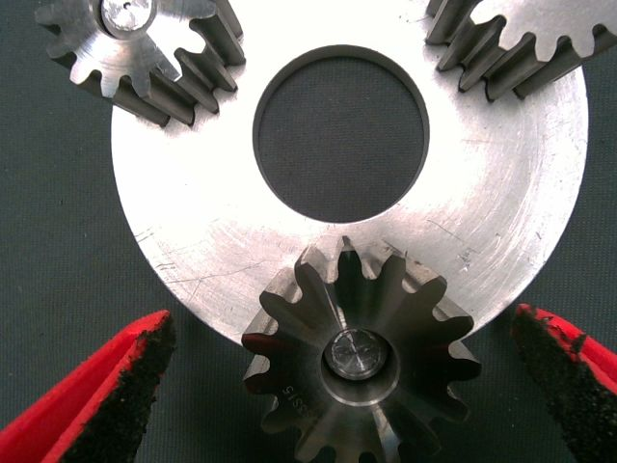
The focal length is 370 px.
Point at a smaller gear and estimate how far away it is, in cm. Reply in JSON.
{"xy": [361, 354], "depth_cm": 8.4}
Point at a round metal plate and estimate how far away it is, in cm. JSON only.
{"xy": [483, 214], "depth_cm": 10.5}
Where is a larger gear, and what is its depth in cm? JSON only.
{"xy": [515, 43], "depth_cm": 7.9}
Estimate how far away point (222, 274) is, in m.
0.110
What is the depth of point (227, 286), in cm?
11.0
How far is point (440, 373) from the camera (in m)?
0.080
